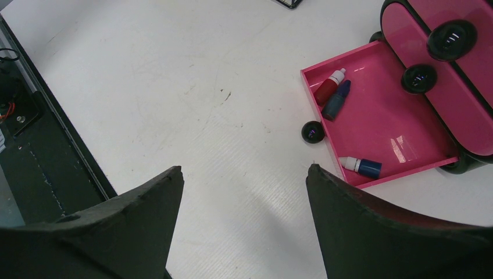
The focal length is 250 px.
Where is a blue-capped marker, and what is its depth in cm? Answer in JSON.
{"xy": [334, 104], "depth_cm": 33.0}
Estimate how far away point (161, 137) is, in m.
0.405
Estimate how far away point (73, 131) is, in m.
0.449
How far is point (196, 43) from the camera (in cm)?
44.5
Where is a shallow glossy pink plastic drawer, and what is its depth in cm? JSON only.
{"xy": [437, 11], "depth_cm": 20.9}
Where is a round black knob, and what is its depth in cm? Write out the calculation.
Pixel: (452, 39)
Edges: (443, 23), (460, 57)
Span in the image = √((460 - 443)² + (57 - 23)²) = 38 px
Real span ≈ 2.9 cm
Distance = focal length · real span / span in the image = 250 · 2.9 / 38 = 19.1 cm
